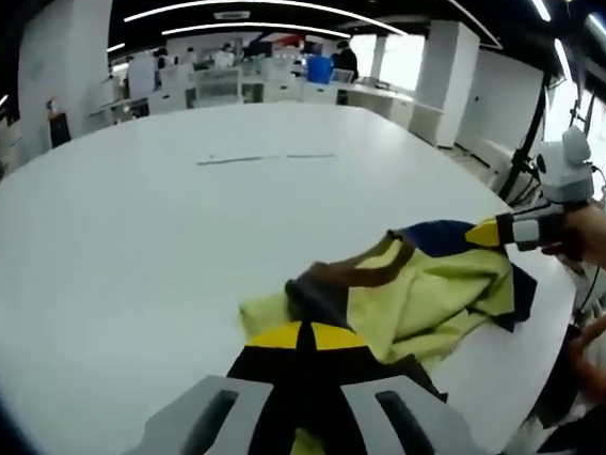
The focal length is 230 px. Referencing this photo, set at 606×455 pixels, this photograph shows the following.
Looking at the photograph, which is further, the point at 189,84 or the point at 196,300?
the point at 189,84

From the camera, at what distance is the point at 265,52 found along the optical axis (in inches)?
174.27

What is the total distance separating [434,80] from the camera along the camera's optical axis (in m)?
2.98

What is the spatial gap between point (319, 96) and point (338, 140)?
1.93 m

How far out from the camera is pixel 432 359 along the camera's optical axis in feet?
0.52

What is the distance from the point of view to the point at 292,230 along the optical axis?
27.9cm

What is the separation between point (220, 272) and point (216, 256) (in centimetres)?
2.3

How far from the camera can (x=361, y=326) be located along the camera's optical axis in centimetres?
16.5

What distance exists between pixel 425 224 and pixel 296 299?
0.653 feet

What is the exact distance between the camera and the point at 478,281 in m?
0.18

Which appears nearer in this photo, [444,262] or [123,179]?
[444,262]

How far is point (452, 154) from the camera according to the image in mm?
3343

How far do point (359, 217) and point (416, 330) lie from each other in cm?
18.2

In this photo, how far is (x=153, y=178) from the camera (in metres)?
0.34

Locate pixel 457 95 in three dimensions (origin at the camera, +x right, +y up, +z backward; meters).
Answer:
(2.799, 2.400, -2.877)

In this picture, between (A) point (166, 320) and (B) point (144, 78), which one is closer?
(A) point (166, 320)

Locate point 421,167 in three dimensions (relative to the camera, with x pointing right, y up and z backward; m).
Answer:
(0.300, 0.152, -0.502)
